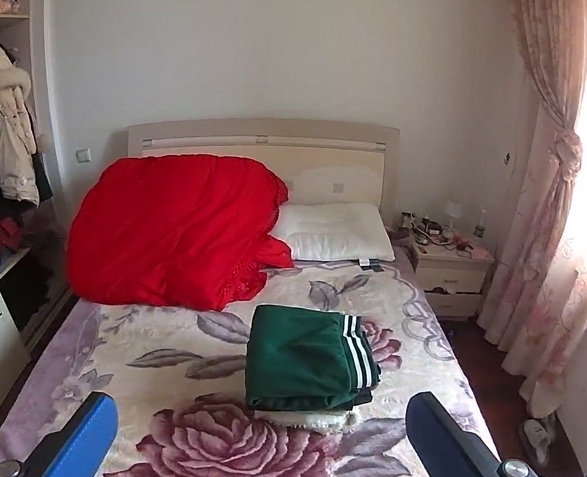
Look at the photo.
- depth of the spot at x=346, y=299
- 111.1cm or so.
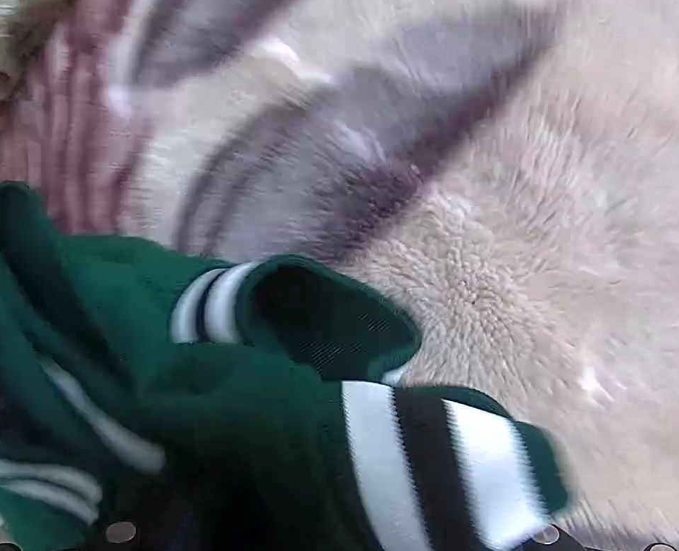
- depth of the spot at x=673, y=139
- 6.9cm or so.
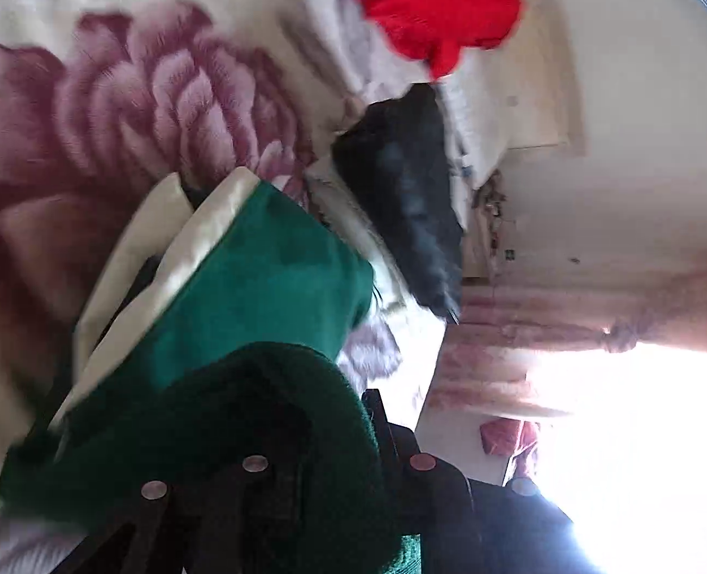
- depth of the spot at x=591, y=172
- 123.9cm or so.
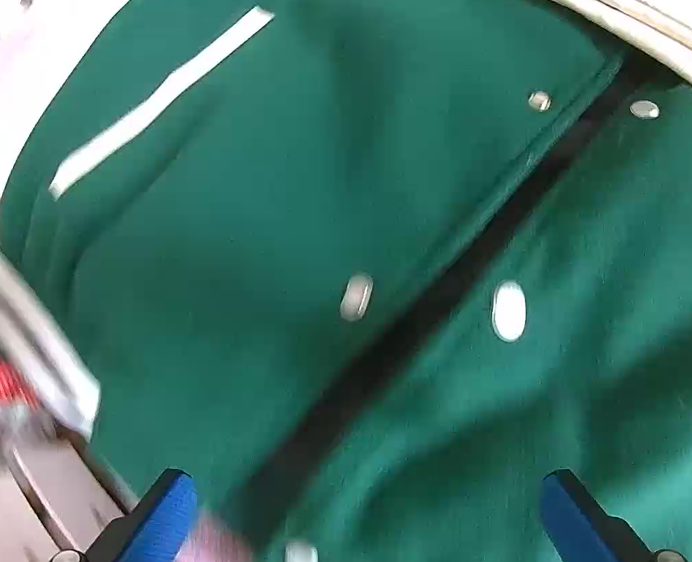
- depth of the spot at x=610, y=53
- 17.4cm or so.
